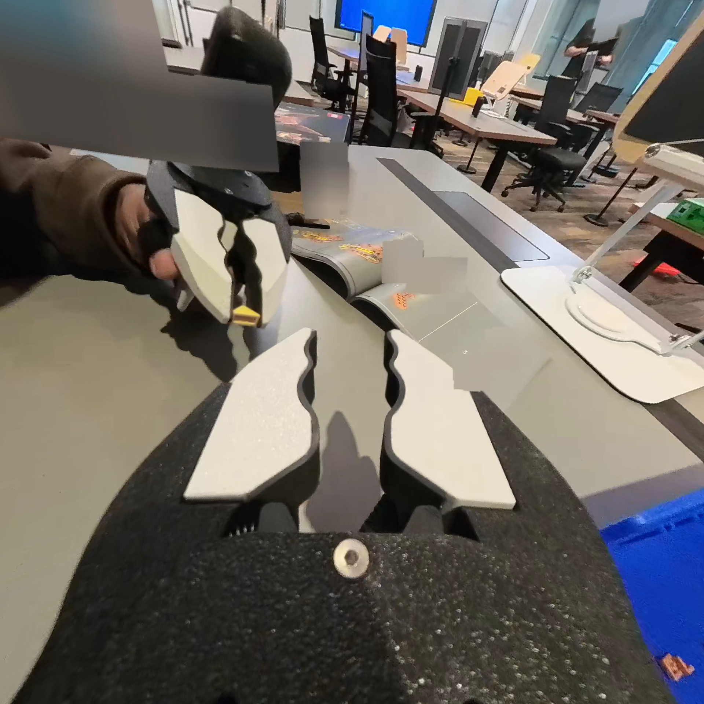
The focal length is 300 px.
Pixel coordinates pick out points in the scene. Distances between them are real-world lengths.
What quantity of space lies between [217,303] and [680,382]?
1.494 ft

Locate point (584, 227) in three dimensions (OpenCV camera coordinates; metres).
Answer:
(2.389, -1.282, 3.033)

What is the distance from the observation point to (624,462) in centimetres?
24.4

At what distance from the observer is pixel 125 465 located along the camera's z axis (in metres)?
0.186

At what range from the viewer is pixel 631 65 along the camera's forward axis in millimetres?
4570

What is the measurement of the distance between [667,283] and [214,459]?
3630mm

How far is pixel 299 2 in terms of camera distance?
4.515 meters

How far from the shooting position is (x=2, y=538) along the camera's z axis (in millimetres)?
155

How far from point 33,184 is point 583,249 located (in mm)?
3425

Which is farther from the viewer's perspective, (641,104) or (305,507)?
(641,104)

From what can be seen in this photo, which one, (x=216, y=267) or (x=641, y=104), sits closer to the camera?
(x=216, y=267)

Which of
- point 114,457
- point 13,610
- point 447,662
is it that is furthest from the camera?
point 114,457

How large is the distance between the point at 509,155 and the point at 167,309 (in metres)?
5.939

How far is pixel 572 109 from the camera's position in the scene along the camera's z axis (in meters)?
4.022

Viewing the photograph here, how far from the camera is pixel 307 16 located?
466.5cm

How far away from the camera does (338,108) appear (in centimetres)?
410.4

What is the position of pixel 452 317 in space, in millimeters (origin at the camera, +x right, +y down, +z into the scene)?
(109, -37, 319)
